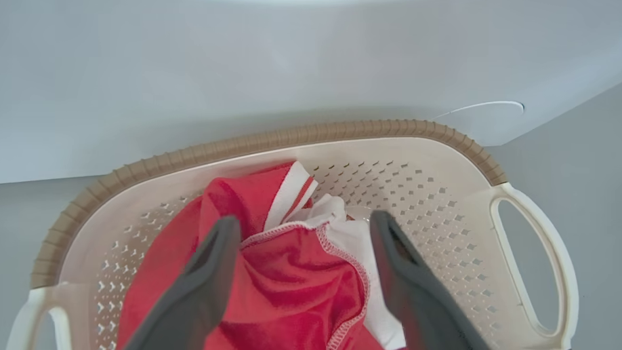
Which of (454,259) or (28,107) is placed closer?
(28,107)

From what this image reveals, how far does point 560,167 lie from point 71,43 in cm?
49.6

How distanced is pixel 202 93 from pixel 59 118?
0.081 metres

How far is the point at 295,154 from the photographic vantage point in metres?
0.213

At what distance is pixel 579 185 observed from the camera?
40.8 cm

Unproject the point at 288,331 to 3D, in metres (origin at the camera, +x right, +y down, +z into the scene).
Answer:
(-0.011, 0.083, 0.178)

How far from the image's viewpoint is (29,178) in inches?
10.29

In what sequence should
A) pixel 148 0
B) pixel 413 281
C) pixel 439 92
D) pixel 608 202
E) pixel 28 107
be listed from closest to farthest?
pixel 413 281 → pixel 148 0 → pixel 28 107 → pixel 439 92 → pixel 608 202

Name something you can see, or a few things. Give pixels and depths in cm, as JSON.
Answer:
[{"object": "clothes", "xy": [288, 306], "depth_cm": 16.8}, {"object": "basket", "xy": [356, 131], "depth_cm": 21.8}]

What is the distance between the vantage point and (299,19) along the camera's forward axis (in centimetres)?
13.6

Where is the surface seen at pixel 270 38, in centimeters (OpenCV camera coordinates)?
(-1.7, -5.9, 14.3)

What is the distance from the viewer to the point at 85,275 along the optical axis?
0.586 feet

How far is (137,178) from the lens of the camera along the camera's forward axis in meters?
0.178

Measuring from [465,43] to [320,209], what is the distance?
12.2 centimetres

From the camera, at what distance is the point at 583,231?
15.33 inches

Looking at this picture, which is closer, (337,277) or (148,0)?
(148,0)

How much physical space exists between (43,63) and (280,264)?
0.456ft

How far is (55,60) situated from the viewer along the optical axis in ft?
0.440
